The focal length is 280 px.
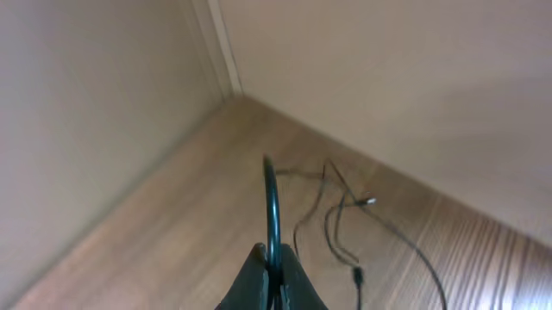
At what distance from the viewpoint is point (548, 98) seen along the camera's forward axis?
11.83 inches

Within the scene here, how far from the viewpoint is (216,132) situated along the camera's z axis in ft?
2.12

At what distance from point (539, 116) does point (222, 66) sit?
0.55 m

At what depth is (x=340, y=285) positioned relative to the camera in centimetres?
44.7

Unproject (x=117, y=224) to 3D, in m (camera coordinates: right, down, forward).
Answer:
(-0.305, 0.138, 0.545)

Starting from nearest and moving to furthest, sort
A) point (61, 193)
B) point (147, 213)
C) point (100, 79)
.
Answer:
point (100, 79), point (61, 193), point (147, 213)

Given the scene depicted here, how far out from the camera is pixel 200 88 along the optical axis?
619 mm

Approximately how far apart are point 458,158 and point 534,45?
0.644 ft

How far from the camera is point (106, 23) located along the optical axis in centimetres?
40.6

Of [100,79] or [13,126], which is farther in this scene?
[100,79]

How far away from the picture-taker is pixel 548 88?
0.29m

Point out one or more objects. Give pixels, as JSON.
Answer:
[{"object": "dark cord", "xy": [273, 207]}, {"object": "crossed cables", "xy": [332, 219]}]

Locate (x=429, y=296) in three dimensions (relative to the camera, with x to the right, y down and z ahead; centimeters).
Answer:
(24.1, 21.9, 42.6)

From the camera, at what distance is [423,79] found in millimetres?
376

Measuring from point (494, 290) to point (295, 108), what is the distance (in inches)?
18.18

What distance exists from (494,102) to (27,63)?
0.59m

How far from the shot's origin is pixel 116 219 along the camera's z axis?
0.55m

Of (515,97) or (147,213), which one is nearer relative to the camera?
(515,97)
